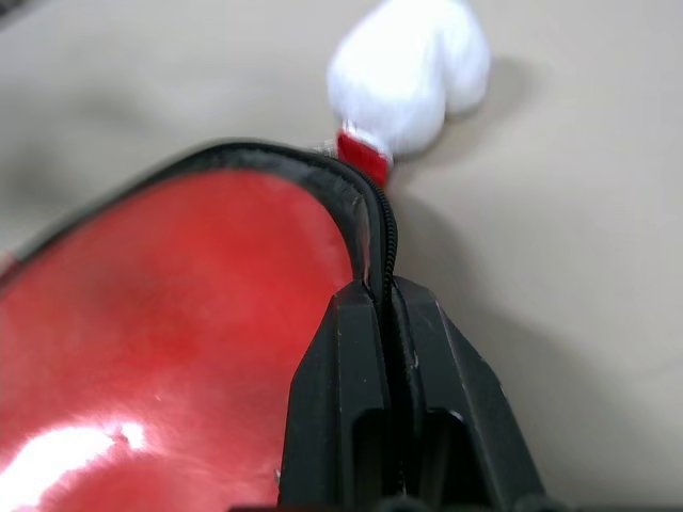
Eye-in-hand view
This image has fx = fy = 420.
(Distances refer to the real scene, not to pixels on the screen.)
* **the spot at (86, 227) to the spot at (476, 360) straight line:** 17.5 centimetres
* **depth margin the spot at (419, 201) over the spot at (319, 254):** 3.9 centimetres
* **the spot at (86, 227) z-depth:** 18.1 centimetres
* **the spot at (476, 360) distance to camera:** 6.8 centimetres
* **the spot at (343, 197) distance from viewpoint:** 12.4 centimetres
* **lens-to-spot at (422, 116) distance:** 14.8 centimetres
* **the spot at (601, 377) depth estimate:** 10.7 centimetres
